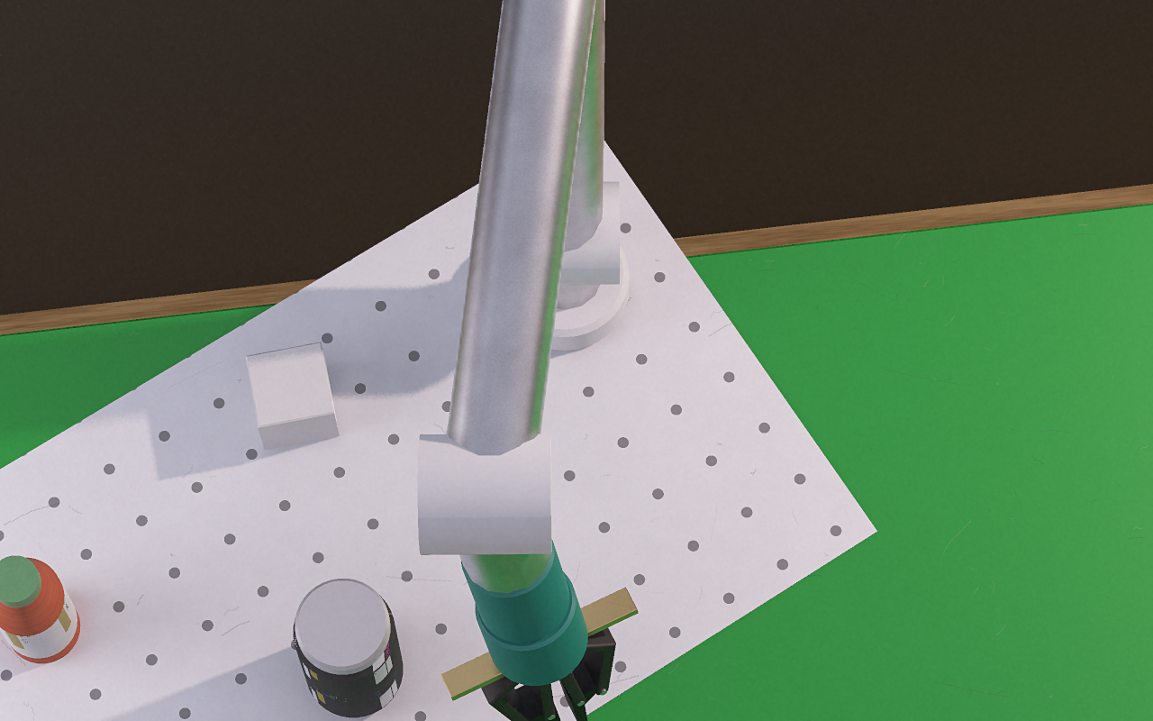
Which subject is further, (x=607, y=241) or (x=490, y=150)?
(x=607, y=241)

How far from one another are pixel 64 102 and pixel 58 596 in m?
0.534

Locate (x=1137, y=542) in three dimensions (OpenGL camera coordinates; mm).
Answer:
(368, -119, -2239)

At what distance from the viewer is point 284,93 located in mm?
2576

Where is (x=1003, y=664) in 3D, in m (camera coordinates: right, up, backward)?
(0.277, -0.197, -2.212)

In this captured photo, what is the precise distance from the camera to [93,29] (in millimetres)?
2430

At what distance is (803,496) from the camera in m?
2.248

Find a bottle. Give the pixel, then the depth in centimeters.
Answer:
[36,610], 212.2 centimeters

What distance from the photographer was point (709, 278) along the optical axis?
7.539ft

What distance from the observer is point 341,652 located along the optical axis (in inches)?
82.05

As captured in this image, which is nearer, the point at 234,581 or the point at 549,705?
the point at 549,705

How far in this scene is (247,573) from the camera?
2.231 metres

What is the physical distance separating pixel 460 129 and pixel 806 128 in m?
0.291

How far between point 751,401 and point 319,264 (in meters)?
0.748

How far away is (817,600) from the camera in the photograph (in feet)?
7.304

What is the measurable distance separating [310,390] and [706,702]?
327 millimetres

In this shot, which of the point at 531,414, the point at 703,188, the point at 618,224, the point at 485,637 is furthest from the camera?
the point at 703,188

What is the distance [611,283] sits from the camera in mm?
2190
